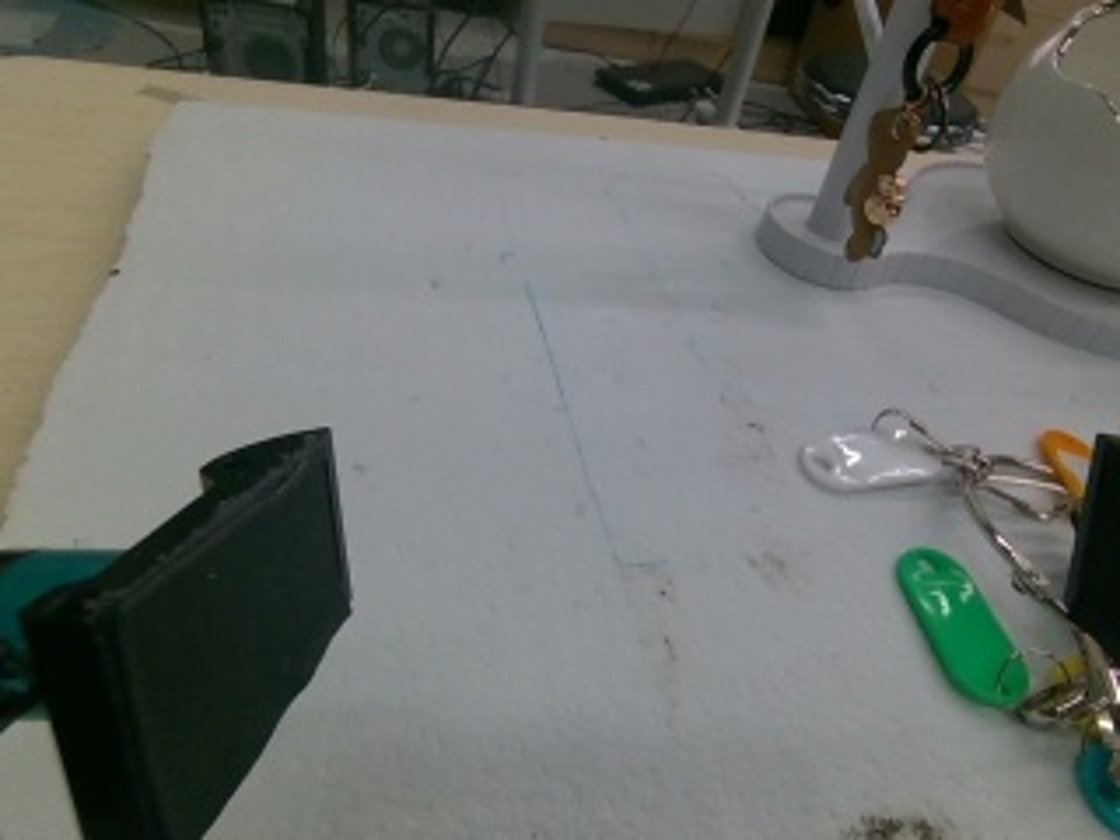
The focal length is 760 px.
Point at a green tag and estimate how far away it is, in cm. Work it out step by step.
Position in the image: (971, 645)
Opposite edges: (912, 550), (1008, 704)
Apparent size = sqrt((1008 - 912)^2 + (704 - 550)^2) = 181 px
Real size: about 4.7 cm
Depth = focal length * real size / apparent size = 760 * 4.7 / 181 = 19.7 cm
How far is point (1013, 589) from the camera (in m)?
0.219
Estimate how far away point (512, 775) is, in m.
0.154
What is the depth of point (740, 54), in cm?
205.8
